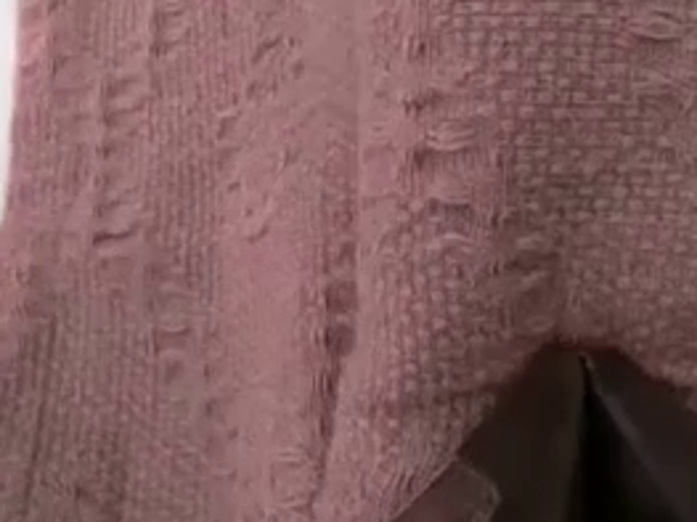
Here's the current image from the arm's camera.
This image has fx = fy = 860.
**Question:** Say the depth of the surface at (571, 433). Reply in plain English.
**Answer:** The depth of the surface at (571, 433) is 8.0 centimeters.

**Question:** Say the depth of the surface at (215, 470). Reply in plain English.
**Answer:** The depth of the surface at (215, 470) is 13.4 centimeters.

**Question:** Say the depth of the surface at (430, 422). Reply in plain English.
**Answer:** The depth of the surface at (430, 422) is 10.7 centimeters.

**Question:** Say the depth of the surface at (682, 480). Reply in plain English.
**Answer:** The depth of the surface at (682, 480) is 6.8 centimeters.

